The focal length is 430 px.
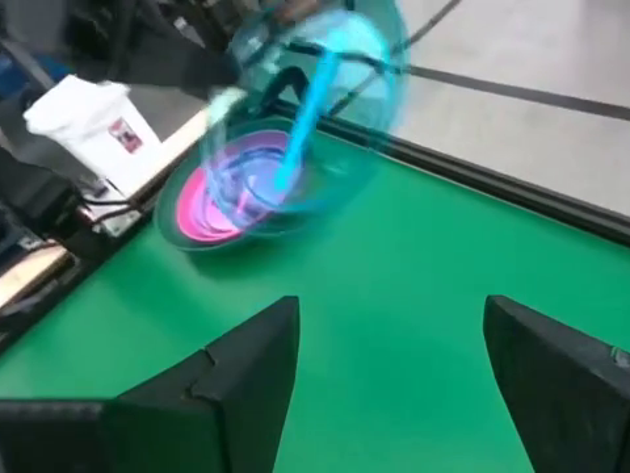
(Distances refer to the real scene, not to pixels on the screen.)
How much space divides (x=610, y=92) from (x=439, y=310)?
162.0cm

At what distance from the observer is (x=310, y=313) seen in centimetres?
46.2

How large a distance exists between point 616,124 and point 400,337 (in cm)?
151.2

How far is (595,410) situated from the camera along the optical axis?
0.061m

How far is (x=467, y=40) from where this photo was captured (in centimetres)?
207.6

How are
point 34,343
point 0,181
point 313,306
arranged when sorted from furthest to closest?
1. point 34,343
2. point 0,181
3. point 313,306

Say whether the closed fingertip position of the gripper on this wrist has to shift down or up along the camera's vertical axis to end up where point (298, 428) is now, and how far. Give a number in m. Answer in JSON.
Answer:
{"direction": "down", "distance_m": 0.156}

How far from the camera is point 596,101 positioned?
151.1 cm

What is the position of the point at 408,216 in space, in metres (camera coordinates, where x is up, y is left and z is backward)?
(0.024, -0.111, -0.490)

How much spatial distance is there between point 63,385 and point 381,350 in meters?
0.404

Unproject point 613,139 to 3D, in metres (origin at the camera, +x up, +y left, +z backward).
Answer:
(0.336, -1.039, -1.386)

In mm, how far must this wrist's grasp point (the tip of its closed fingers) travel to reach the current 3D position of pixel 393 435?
286

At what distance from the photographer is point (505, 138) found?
1.599 m

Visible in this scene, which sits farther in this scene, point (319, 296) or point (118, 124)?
point (118, 124)

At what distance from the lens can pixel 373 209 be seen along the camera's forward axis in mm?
518

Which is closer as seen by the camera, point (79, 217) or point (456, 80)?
point (79, 217)

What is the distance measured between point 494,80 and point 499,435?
183.1 cm

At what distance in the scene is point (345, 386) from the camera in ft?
1.289

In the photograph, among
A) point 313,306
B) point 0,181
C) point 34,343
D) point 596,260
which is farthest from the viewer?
point 34,343

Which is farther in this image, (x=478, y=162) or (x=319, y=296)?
(x=478, y=162)

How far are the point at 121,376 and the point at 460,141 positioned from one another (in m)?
1.540

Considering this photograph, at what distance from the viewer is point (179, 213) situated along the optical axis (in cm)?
60.8

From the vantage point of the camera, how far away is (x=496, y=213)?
0.442m

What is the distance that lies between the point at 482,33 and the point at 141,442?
95.76 inches

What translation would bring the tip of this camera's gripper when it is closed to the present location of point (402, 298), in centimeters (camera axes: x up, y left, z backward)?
(-4.4, -7.0, -31.8)

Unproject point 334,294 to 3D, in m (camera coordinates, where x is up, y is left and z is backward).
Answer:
(-0.064, -0.022, -0.464)

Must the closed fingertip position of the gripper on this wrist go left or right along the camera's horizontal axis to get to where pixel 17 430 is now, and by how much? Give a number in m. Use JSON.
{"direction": "left", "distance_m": 0.044}
